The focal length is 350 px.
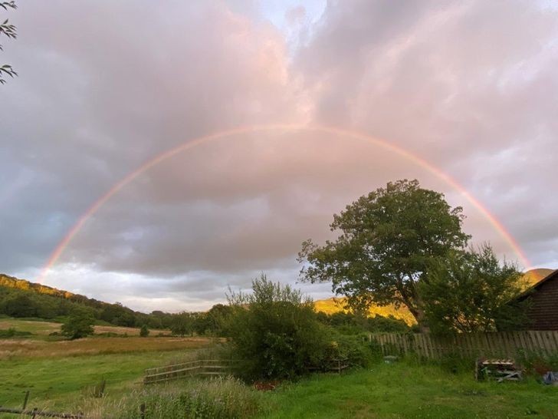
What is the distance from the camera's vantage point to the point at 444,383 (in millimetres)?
13875

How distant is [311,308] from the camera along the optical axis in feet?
64.4

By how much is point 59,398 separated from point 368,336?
62.4ft

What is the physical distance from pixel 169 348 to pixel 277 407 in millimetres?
54090

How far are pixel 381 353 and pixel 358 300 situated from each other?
37.8ft

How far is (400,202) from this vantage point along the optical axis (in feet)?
102

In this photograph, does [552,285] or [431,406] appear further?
[552,285]

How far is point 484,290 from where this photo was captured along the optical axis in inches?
659

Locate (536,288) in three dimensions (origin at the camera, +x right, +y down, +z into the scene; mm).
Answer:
(15810, 4830, 21266)

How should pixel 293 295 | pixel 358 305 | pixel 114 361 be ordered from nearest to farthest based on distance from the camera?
pixel 293 295, pixel 358 305, pixel 114 361

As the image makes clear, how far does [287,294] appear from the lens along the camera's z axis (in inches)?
789

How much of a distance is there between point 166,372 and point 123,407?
14725 mm

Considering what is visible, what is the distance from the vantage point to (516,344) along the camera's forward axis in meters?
16.0

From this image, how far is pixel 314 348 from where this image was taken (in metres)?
18.7

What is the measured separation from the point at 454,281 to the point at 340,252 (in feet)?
48.5

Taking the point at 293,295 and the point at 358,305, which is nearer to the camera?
the point at 293,295

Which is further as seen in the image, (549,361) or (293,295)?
(293,295)

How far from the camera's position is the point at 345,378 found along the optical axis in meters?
16.7

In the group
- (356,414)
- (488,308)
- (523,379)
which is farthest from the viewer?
(488,308)

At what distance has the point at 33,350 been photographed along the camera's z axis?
55312mm

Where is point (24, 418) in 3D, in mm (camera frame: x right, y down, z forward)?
(-7328, 6005, 9945)

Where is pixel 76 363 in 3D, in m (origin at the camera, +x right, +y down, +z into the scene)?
(-24.78, 18.79, 42.28)

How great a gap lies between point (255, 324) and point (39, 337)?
84.0 metres
